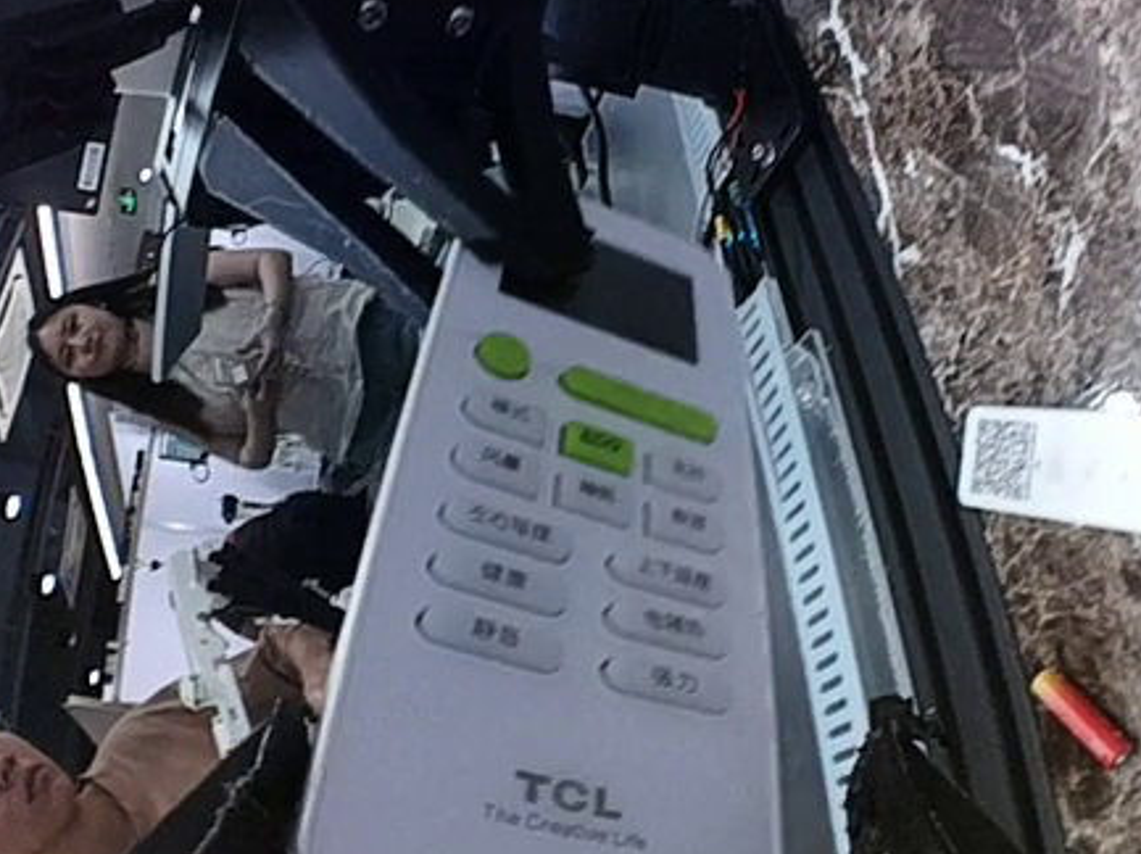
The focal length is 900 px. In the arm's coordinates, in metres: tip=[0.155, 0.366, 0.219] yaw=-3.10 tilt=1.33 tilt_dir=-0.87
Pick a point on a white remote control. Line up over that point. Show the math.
White remote control: pixel (544, 763)
Spot straight below the gripper: (578, 776)
Gap right in the picture ≈ 0.002 m
Gap up in the picture ≈ 0.002 m
Picture right, in the arm's axes = (cos(yaw), sin(yaw)) = (cos(-3.10), sin(-3.10)) = (-0.999, -0.042)
Picture up, in the arm's axes = (-sin(yaw), cos(yaw)) = (0.042, -0.999)
Move = gap right × picture right + gap up × picture up = 0.002 × (-0.999, -0.042) + 0.002 × (0.042, -0.999) = (-0.002, -0.002) m
Goal = tip + move = (0.155, 0.366) + (-0.002, -0.002) = (0.153, 0.364) m
Distance to move = √((-0.002)² + (-0.002)²) = 0.003 m
Lined up already (within 0.02 m)? 0.003 < 0.02, so yes
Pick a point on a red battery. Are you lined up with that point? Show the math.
Red battery: pixel (1079, 712)
Spot straight below the gripper: (578, 776)
Gap right in the picture ≈ -0.090 m (measured parallel to the ground, though from here the point appears right of the landing spot)
Gap up in the picture ≈ -0.006 m (measured parallel to the ground, though from here the point appears above the landing spot)
Picture right, in the arm's axes = (cos(yaw), sin(yaw)) = (cos(-3.10), sin(-3.10)) = (-0.999, -0.042)
Picture up, in the arm's axes = (-sin(yaw), cos(yaw)) = (0.042, -0.999)
Move = gap right × picture right + gap up × picture up = -0.090 × (-0.999, -0.042) + (-0.006) × (0.042, -0.999) = (0.090, 0.010) m
Goal = tip + move = (0.155, 0.366) + (0.090, 0.010) = (0.245, 0.376) m
Distance to move = √(0.090² + 0.010²) = 0.091 m
Lined up (within 0.02 m)? 0.091 ≥ 0.02, so no
